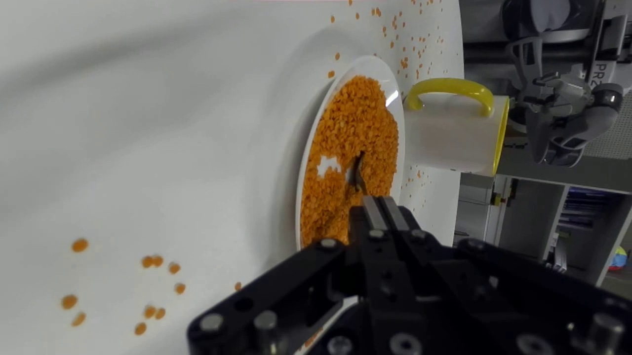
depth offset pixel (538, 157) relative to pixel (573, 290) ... 46.6 inches
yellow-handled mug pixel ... (442, 132)
